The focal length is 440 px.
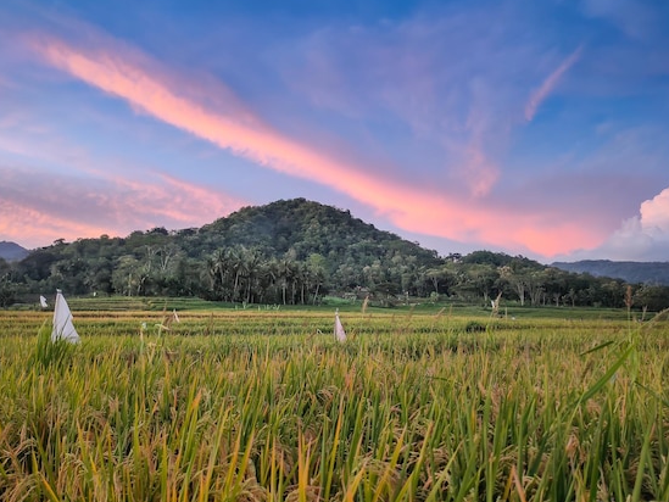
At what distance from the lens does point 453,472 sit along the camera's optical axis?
1.78 meters

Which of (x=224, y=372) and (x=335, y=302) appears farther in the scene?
(x=335, y=302)

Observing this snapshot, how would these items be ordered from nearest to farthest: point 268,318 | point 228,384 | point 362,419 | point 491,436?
point 362,419, point 491,436, point 228,384, point 268,318

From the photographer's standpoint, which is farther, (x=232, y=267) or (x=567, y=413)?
(x=232, y=267)

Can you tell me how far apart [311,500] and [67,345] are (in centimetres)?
478

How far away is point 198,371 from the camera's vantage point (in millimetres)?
3843

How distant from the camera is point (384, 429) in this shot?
6.16ft

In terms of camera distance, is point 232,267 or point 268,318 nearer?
point 268,318

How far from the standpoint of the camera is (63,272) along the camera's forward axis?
60.7 metres

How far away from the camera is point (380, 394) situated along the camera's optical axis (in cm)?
320

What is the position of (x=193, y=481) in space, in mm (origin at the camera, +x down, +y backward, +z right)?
(917, -1732, -563)

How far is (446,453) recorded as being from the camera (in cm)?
196

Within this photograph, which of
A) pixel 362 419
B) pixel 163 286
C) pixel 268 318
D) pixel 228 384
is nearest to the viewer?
pixel 362 419

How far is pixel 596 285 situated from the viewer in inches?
2685

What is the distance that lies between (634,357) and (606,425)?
1.30ft

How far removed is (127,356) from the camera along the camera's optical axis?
25.1ft

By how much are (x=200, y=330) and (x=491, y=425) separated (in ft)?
61.6

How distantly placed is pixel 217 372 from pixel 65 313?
21.2ft

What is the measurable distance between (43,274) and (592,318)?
70.8 metres

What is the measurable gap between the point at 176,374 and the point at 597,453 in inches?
121

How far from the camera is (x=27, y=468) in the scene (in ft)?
7.58

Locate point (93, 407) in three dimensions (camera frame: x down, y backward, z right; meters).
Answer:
(1.00, -2.75, -1.54)

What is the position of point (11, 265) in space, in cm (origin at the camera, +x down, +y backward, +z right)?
(198, -5864, -4448)
